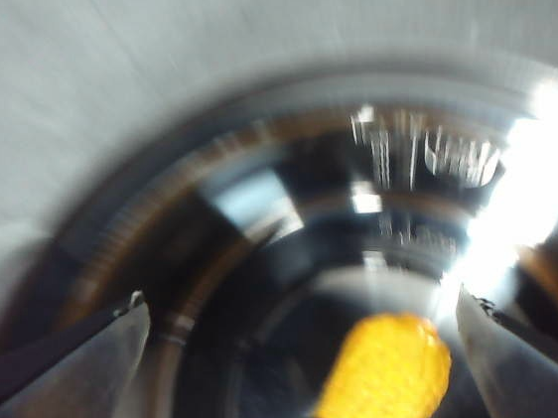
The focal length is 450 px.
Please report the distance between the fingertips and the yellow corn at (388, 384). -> Approximately 5.3 centimeters
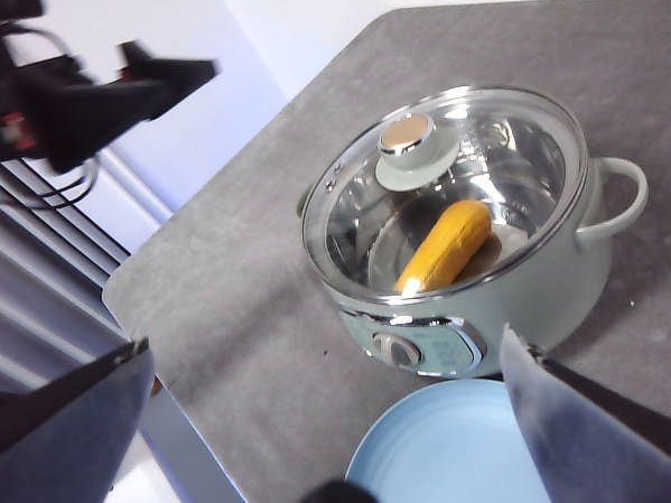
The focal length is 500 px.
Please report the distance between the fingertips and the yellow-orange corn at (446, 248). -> Approximately 31.4 centimeters
